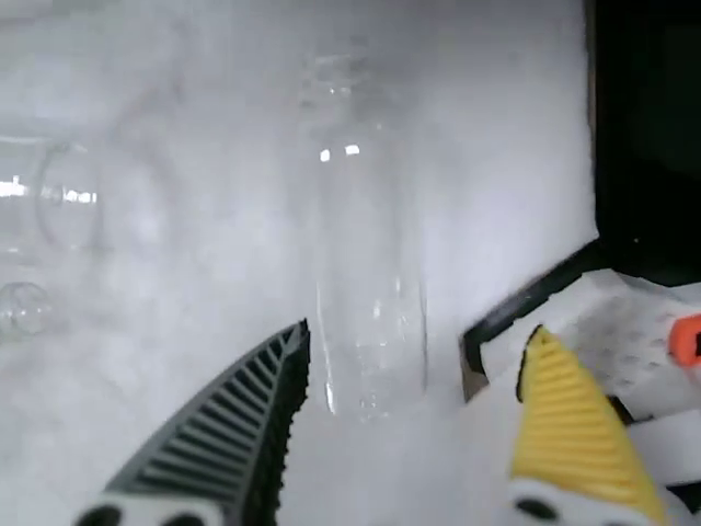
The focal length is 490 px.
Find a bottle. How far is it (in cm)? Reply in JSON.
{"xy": [370, 311], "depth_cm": 20.1}
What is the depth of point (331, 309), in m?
0.20
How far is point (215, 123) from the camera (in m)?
0.17
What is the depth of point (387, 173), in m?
0.18
